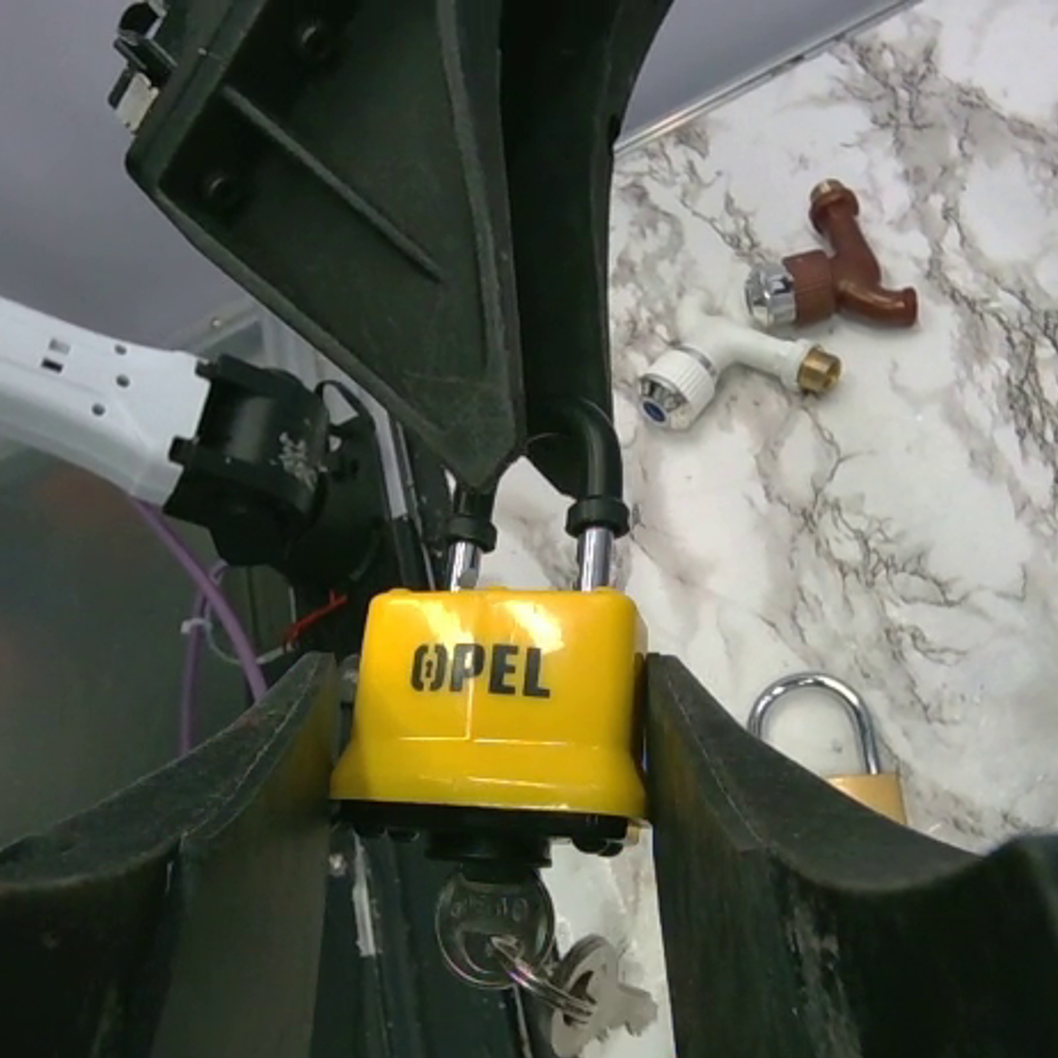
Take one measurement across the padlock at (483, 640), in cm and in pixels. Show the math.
Actual size ≈ 4.3 cm
Endpoints: (365, 640), (644, 640)
Size in the image = 644 − 365 = 279 px
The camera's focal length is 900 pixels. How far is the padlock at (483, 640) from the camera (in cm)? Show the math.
Depth = focal length × actual size / size in the image = 900 × 4.3 / 279 = 13.9 cm
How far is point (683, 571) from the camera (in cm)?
46.8
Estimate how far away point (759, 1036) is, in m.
0.070
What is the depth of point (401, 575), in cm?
53.4
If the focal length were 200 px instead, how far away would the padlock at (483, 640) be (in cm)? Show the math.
Depth = focal length × actual size / size in the image = 200 × 4.3 / 279 = 3.1 cm
